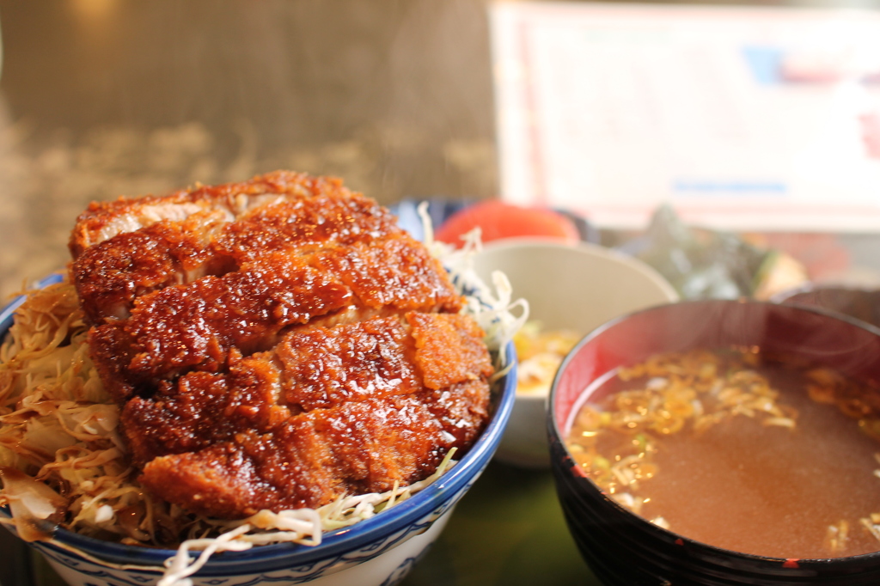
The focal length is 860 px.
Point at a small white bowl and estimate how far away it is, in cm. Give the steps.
Pixel: (564, 307)
Edges: (508, 462), (589, 244)
Apparent size = sqrt((589 - 508)^2 + (462 - 244)^2) = 233 px
Physical size: about 9.3 cm
Depth = focal length * physical size / apparent size = 860 * 9.3 / 233 = 34.3 cm
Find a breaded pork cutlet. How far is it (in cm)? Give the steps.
Pixel: (278, 344)
Edges: (73, 273), (485, 418)
Apparent size = sqrt((485 - 73)^2 + (418 - 273)^2) = 437 px
Physical size: about 11.2 cm
Depth = focal length * physical size / apparent size = 860 * 11.2 / 437 = 22.0 cm
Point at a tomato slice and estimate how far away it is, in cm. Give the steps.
Pixel: (506, 222)
Edges: (443, 222), (577, 228)
Apparent size = sqrt((577 - 443)^2 + (228 - 222)^2) = 134 px
Physical size: about 6.1 cm
Depth = focal length * physical size / apparent size = 860 * 6.1 / 134 = 39.1 cm
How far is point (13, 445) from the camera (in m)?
0.22
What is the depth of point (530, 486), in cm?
28.2
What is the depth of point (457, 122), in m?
0.54
